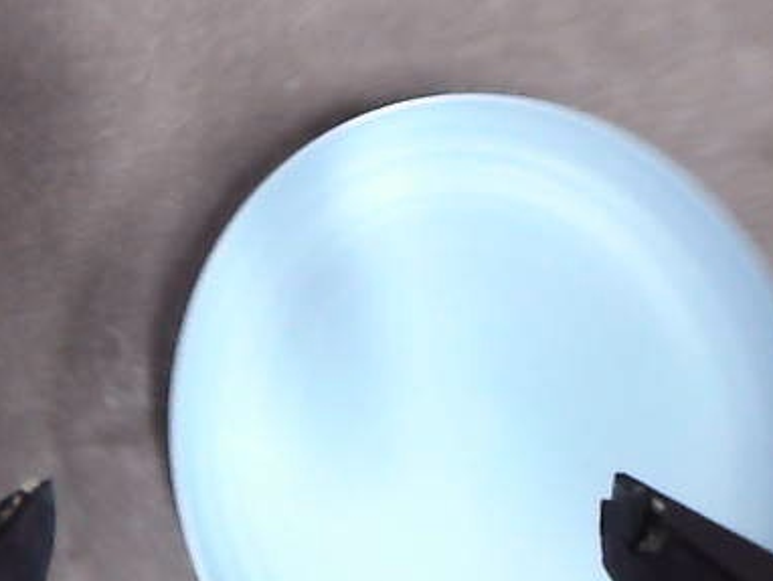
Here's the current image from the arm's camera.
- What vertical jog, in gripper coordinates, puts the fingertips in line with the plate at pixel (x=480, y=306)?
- Down 26 millimetres.
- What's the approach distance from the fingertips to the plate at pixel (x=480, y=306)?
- 163 millimetres.
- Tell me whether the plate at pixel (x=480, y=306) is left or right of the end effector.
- Right.
